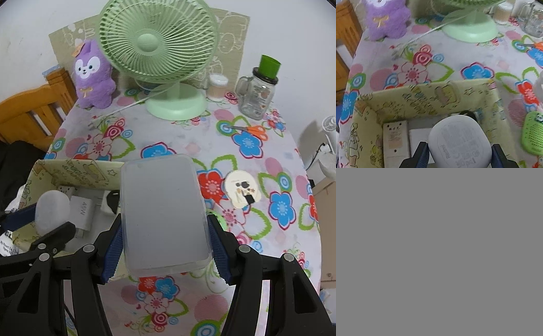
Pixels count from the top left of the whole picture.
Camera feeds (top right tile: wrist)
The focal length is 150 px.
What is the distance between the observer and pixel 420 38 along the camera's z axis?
0.409 meters

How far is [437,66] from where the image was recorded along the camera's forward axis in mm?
335

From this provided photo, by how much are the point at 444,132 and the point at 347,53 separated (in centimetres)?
58.2

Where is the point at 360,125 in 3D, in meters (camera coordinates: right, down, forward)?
(-0.109, 0.051, 0.177)

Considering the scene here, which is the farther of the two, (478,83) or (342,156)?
(342,156)

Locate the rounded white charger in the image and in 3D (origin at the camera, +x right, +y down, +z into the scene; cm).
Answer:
(459,150), at (1.3, 4.7, 9.7)

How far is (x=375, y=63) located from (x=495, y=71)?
0.983 ft

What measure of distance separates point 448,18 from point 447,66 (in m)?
0.193

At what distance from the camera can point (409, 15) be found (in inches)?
15.52

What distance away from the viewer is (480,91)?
208 mm

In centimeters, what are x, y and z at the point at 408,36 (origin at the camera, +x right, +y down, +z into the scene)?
(-9.1, -13.9, 41.6)

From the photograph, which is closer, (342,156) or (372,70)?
(342,156)

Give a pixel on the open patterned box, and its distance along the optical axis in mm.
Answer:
[430, 101], 214 mm

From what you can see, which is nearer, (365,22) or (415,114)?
(415,114)

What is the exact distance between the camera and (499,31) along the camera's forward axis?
0.428m

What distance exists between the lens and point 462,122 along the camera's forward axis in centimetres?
10.9

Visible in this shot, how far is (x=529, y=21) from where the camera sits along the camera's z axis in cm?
39.2

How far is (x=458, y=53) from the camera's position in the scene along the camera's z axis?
14.34 inches

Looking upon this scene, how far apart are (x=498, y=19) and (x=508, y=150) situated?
441 millimetres
